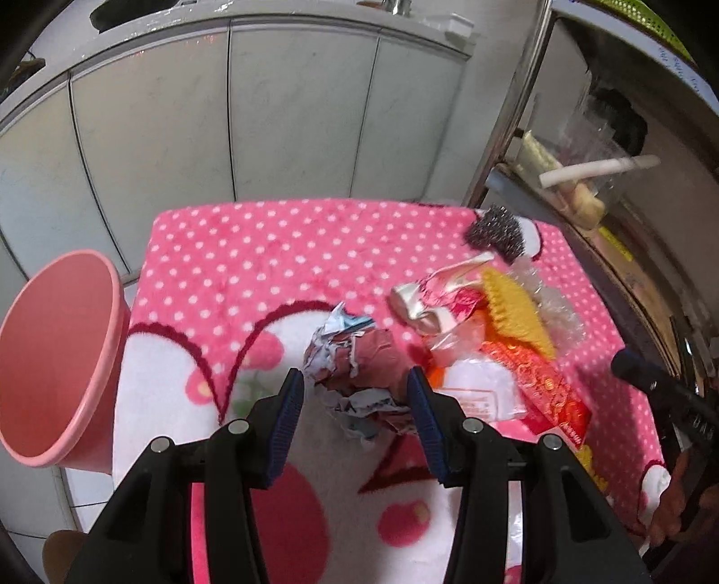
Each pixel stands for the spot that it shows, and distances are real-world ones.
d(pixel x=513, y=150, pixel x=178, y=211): 0.510m
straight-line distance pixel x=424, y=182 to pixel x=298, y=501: 1.172m
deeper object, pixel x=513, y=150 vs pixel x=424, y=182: Pixel x=424, y=182
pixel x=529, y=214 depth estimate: 0.385m
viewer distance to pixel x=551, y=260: 0.296m
